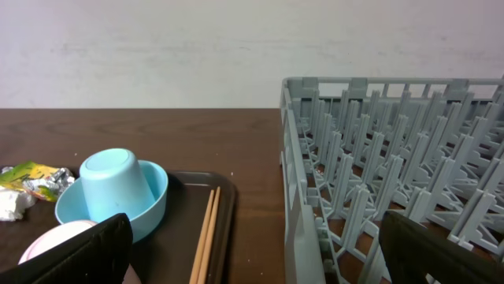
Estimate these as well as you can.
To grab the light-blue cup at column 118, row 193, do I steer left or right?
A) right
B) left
B) left

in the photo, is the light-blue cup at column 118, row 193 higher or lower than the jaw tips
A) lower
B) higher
B) higher

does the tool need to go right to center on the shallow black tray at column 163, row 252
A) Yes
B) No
B) No

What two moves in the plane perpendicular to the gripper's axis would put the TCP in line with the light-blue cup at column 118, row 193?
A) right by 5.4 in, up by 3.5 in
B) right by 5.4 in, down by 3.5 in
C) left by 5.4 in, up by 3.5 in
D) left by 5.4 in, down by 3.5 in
D) left by 5.4 in, down by 3.5 in

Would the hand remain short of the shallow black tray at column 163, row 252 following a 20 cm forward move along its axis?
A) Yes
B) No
B) No

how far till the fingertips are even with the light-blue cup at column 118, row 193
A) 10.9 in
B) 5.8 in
B) 5.8 in

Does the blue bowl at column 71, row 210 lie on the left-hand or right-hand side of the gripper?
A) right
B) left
B) left

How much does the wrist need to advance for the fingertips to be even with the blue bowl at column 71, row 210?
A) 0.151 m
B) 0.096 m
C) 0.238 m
A) 0.151 m

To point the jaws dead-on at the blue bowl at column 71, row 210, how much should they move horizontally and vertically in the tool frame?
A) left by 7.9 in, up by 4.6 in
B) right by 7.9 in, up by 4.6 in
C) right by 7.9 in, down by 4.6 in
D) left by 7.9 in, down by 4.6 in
D) left by 7.9 in, down by 4.6 in

